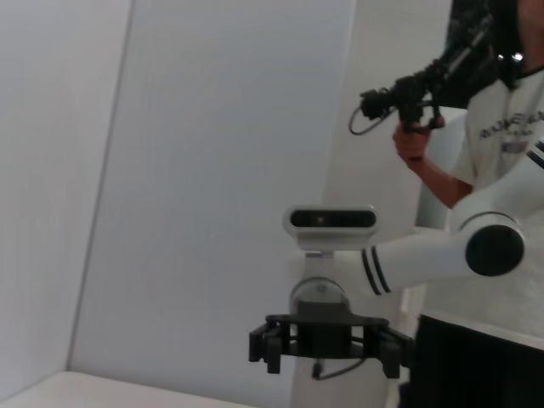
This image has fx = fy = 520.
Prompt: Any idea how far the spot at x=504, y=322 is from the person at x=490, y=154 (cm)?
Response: About 42.3 centimeters.

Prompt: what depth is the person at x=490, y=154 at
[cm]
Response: About 120.5 centimeters.

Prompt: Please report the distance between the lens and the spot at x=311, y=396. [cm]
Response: About 177.6 centimeters.

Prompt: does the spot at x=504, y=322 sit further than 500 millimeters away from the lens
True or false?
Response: True.

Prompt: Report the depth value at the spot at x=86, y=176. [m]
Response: About 0.863 meters.

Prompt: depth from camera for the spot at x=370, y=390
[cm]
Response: About 178.5 centimeters.

